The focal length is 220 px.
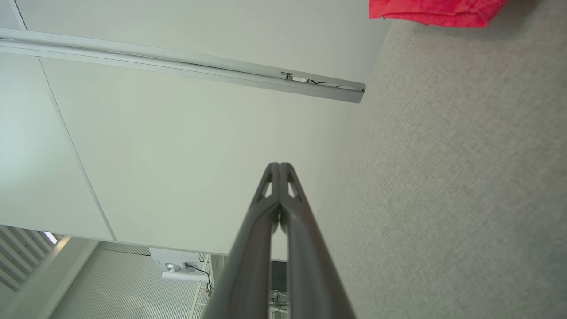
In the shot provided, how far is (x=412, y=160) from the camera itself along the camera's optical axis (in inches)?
8.39

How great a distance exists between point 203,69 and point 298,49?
282mm

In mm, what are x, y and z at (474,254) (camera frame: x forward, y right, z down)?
(143, 132, 67)

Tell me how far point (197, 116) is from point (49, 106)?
514 millimetres

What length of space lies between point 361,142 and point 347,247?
0.540 feet

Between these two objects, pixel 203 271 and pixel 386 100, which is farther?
pixel 203 271

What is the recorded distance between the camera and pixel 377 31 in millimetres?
564

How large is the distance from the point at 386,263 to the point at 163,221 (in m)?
1.12

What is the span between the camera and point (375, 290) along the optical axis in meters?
0.24

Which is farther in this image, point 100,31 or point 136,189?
point 136,189

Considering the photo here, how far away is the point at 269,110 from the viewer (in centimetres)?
70.9

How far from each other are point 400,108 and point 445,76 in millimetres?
63

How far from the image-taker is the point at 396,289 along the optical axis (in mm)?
211

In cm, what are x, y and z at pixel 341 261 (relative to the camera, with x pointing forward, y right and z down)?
(34.5, 9.5, 16.9)

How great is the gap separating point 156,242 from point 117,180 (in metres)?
0.47

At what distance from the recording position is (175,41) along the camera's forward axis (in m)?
0.59

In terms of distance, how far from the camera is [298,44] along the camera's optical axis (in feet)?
1.94

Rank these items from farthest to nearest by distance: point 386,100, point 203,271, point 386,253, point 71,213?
point 203,271
point 71,213
point 386,100
point 386,253

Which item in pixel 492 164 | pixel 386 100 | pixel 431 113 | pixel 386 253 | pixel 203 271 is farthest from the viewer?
pixel 203 271

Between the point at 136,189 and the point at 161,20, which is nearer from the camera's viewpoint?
the point at 161,20

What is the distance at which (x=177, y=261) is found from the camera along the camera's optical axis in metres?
1.31

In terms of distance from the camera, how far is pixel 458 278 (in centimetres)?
15.1

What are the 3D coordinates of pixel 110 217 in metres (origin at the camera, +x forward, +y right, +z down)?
(1.068, -0.871, 0.311)
